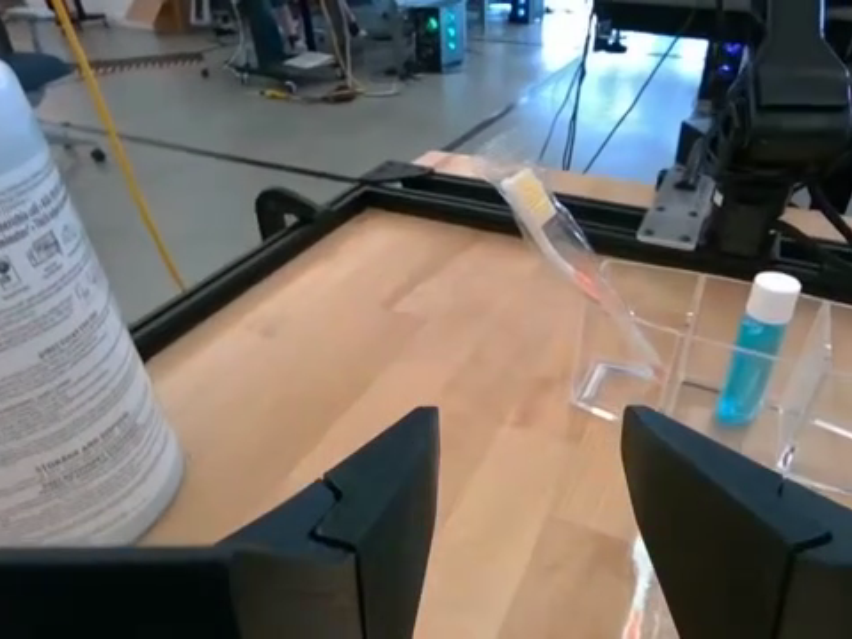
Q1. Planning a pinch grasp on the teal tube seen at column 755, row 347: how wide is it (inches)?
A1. Best guess: 0.9 in.

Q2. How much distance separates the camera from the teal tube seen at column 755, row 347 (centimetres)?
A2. Estimated at 31.1 cm.

